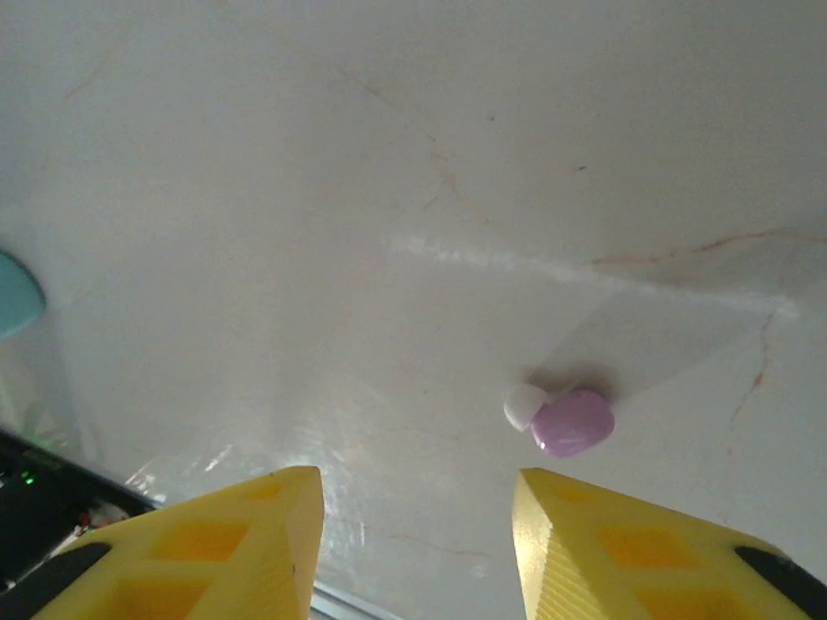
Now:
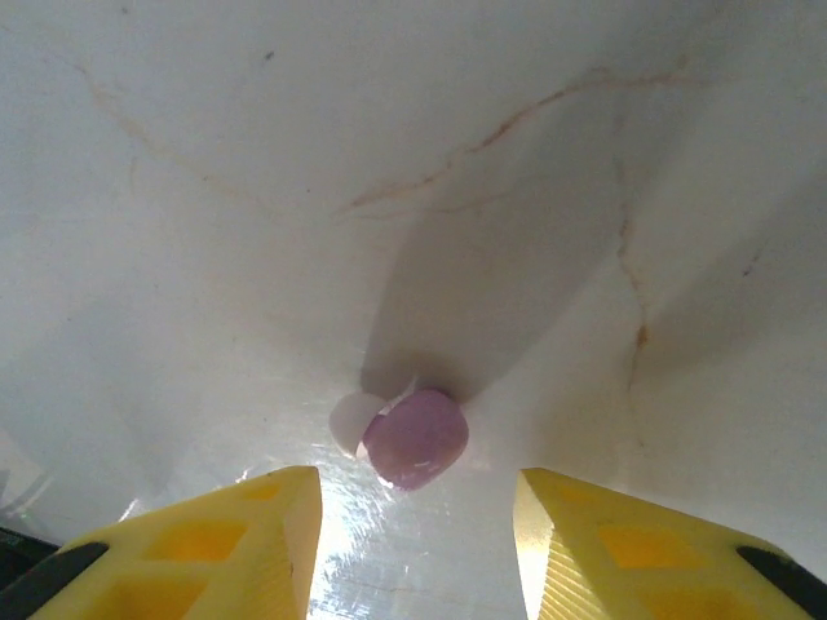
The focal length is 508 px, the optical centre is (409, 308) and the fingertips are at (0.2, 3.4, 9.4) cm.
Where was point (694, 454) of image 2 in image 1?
[766, 464]
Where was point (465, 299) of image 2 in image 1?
[643, 334]
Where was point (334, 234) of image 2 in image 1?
[567, 276]
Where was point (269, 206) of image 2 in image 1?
[527, 249]
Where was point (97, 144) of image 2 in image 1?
[411, 181]
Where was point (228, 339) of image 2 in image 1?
[433, 327]
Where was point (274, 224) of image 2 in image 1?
[524, 260]
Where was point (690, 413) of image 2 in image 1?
[772, 436]
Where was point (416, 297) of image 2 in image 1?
[607, 327]
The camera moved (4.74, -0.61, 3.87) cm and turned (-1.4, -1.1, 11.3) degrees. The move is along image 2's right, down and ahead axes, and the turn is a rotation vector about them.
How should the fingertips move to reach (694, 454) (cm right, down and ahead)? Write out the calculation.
In image 1: (766, 464)
Lens distortion: small
Without the rotation = (766, 464) rotated by (1.4, 1.1, -11.3) degrees = (801, 378)
Disparity in x = 801 − 694 = 107 px
Pixels from centre = 801 − 409 = 392 px
Depth = (focal length × move right − pixels from centre × move ahead) / disparity = (508 × 4.74 − 392 × 3.87) / 107 = (2407.92 − 1517.04) / 107 = 890.88 / 107 = 8.3 cm
Right of the camera = (x − centre x) × depth / focal length = (694 − 409) × 8.3 / 508 = 4.7 cm
Down from the camera = (y − centre y) × depth / focal length = (454 − 308) × 8.3 / 508 = 2.4 cm
Offset = (right, down, depth) − fingertips = (4.7, 2.4, 8.3) − (0.2, 3.4, 9.4) = (4.5, -1.0, -1.1) cm
Between the fingers? maybe
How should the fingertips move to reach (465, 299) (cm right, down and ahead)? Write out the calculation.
In image 1: (643, 334)
Lens distortion: small
Without the rotation = (643, 334) rotated by (1.4, 1.1, -11.3) degrees = (654, 274)
Disparity in x = 654 − 465 = 189 px
Pixels from centre = 654 − 409 = 245 px
Depth = (focal length × move right − pixels from centre × move ahead) / disparity = (508 × 4.74 − 245 × 3.87) / 189 = (2407.92 − 948.15) / 189 = 1459.77 / 189 = 7.7 cm
Right of the camera = (x − centre x) × depth / focal length = (465 − 409) × 7.7 / 508 = 0.8 cm
Down from the camera = (y − centre y) × depth / focal length = (299 − 308) × 7.7 / 508 = -0.1 cm
Offset = (right, down, depth) − fingertips = (0.8, -0.1, 7.7) − (0.2, 3.4, 9.4) = (0.6, -3.5, -1.7) cm
Between the fingers? no
